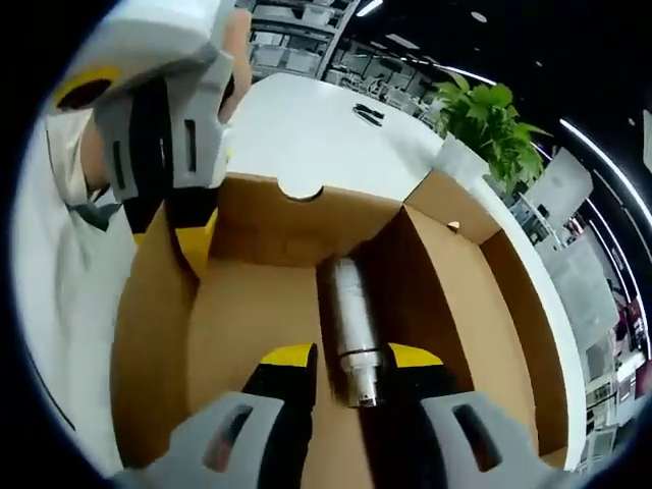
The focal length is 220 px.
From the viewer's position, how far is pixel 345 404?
0.128m

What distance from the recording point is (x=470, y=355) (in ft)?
0.290

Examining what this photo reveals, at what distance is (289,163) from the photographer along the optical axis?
30.3 centimetres

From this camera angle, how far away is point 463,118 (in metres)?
0.401

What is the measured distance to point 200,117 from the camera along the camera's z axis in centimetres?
6.4

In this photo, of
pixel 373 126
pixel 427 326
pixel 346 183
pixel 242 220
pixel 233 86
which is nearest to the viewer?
pixel 233 86

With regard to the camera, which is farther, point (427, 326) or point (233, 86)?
point (427, 326)

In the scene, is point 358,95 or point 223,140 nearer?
point 223,140

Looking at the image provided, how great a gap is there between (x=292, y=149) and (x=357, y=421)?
0.381 meters

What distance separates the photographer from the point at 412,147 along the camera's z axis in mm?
647

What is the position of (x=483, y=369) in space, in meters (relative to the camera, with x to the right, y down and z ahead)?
(0.079, 0.069, 0.088)

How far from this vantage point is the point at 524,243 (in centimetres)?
59.7

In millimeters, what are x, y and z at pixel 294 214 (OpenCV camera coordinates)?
(-33, -22, 140)

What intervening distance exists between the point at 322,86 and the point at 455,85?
84.8 cm

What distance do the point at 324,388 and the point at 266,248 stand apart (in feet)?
0.385

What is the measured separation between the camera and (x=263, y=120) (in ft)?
1.241

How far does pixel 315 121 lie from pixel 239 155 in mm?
277
